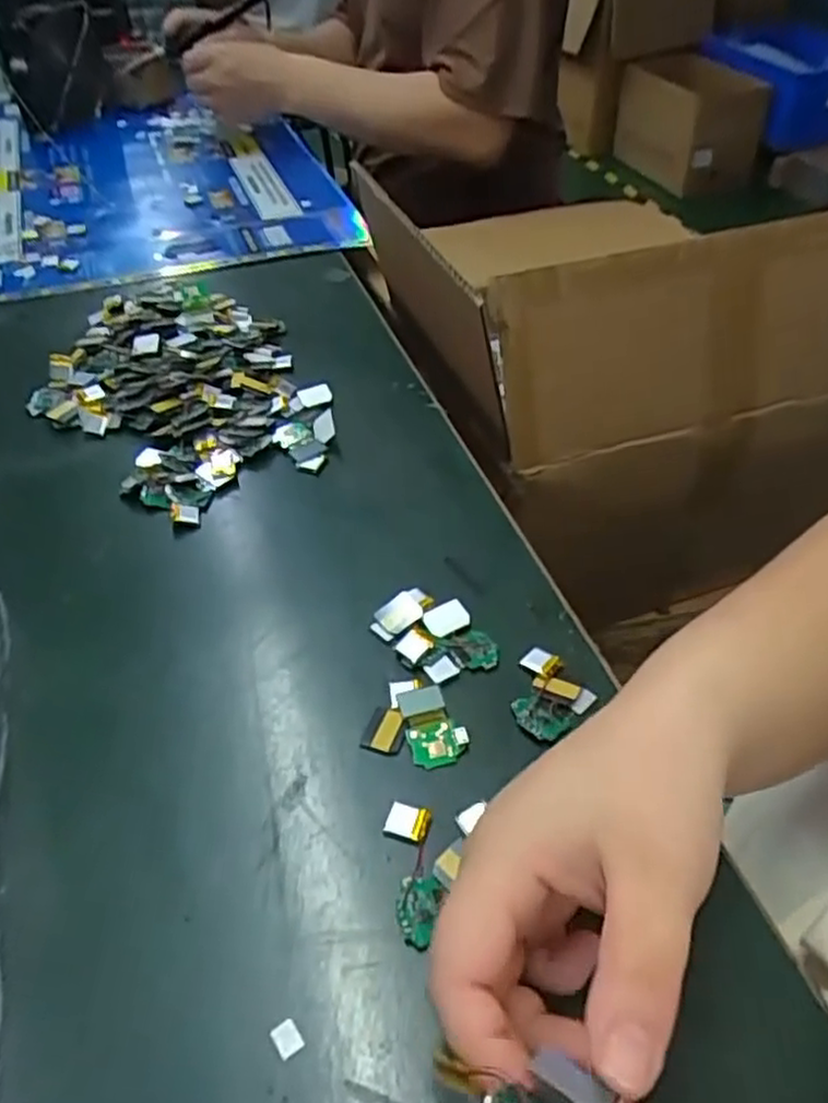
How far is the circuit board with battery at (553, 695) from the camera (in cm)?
36.3
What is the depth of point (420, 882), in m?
0.301
